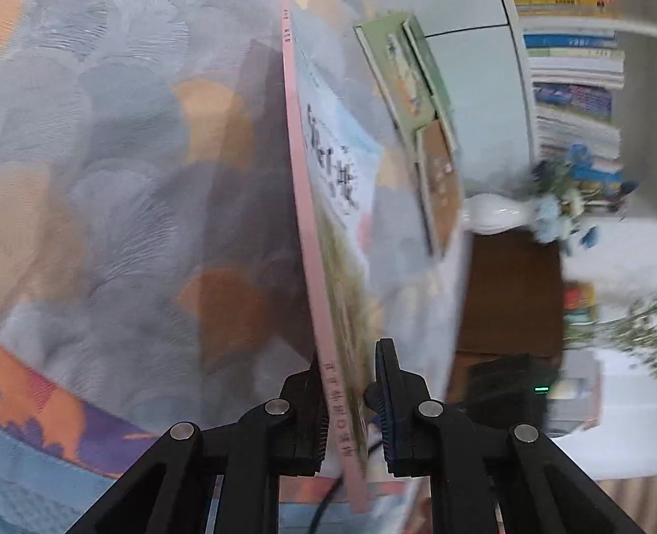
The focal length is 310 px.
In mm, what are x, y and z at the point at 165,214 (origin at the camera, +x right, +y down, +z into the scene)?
(-66, -21, 113)

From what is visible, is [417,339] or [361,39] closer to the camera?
[361,39]

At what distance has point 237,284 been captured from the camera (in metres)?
0.146

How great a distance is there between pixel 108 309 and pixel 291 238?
109 millimetres

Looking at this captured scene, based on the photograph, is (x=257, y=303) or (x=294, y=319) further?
(x=294, y=319)

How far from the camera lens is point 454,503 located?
4.5cm

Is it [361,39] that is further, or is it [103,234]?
[361,39]

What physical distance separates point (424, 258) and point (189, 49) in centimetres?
33.0

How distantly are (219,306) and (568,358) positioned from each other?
105.9cm

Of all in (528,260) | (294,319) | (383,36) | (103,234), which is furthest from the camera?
(528,260)

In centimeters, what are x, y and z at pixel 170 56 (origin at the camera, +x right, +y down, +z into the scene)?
(-7.2, -9.2, 10.2)

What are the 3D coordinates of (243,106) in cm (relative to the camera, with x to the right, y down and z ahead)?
(-4.5, -8.1, 14.2)

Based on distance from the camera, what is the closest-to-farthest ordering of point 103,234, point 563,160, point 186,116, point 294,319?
point 103,234, point 186,116, point 294,319, point 563,160

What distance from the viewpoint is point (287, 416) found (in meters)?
0.077

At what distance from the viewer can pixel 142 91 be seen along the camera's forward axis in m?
0.095

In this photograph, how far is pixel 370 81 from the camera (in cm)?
25.5

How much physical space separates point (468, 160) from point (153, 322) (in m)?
0.689

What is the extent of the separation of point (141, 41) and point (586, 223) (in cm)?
83.9

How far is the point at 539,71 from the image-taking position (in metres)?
0.411

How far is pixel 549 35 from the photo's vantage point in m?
0.339

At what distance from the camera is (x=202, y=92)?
120mm

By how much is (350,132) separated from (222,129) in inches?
4.70

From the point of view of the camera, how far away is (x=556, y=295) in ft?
1.773
